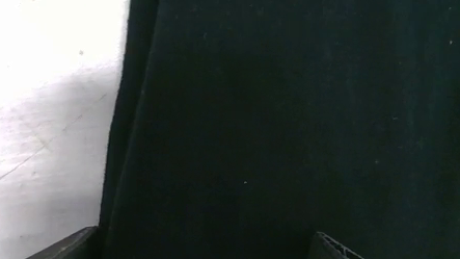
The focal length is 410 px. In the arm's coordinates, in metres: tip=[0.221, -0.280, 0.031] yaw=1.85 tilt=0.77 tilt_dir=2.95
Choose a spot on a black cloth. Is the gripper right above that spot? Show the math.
Black cloth: pixel (349, 88)
Where the gripper would land: (197, 233)
Offset right in the image ≈ 0.067 m
Offset up in the image ≈ 0.054 m
Image right, in the arm's axes = (cos(yaw), sin(yaw)) = (cos(1.85), sin(1.85)) = (-0.276, 0.961)
Image up, in the arm's axes = (-sin(yaw), cos(yaw)) = (-0.961, -0.276)
Move = offset right × image right + offset up × image up = 0.067 × (-0.276, 0.961) + 0.054 × (-0.961, -0.276) = (-0.070, 0.049) m
Goal = tip + move = (0.221, -0.280) + (-0.070, 0.049) = (0.151, -0.231) m
Distance to move = √((-0.070)² + 0.049²) = 0.085 m
Lined up (within 0.02 m)? 0.085 ≥ 0.02, so no
